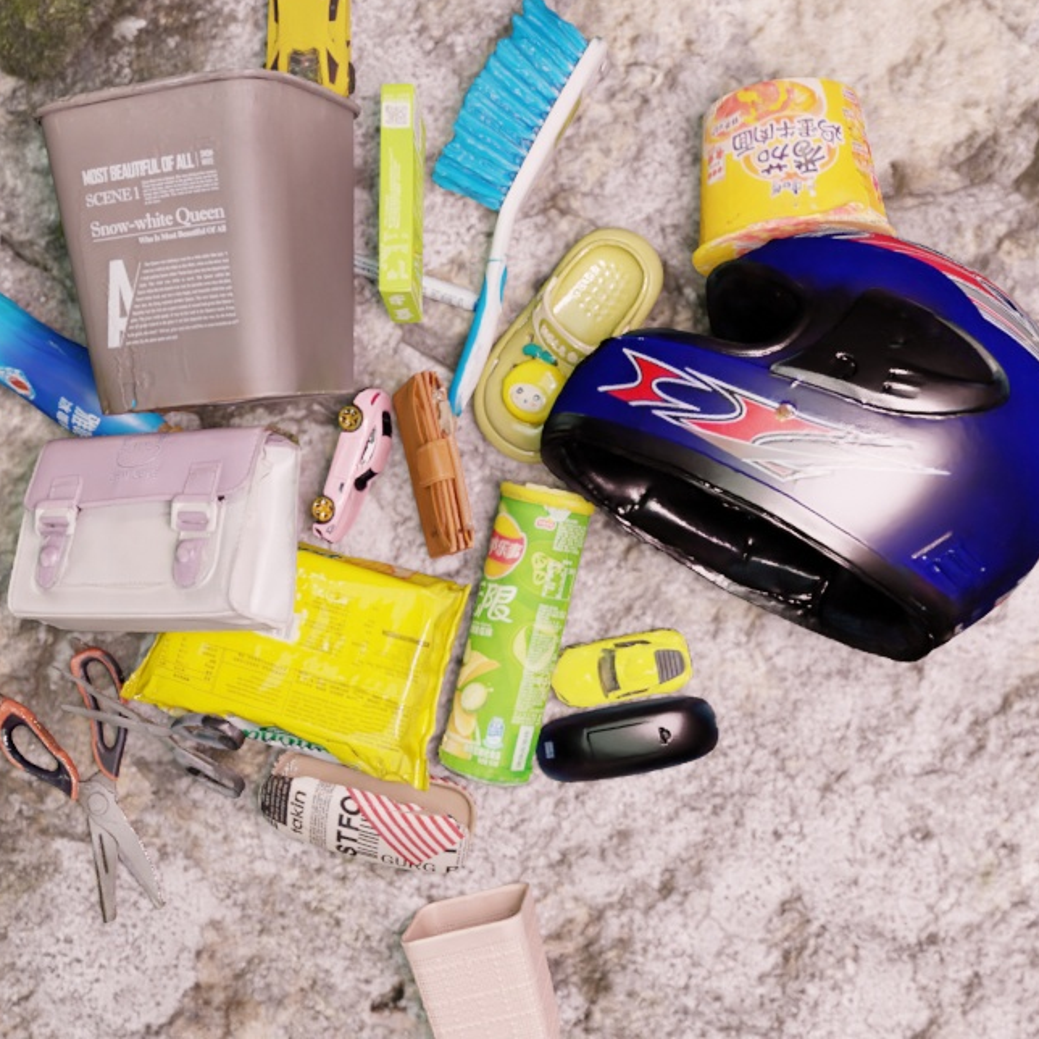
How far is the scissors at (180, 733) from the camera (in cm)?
111.8
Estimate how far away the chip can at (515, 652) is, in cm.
108.3
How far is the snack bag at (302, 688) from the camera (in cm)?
110.1
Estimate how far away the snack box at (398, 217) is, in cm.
109.0
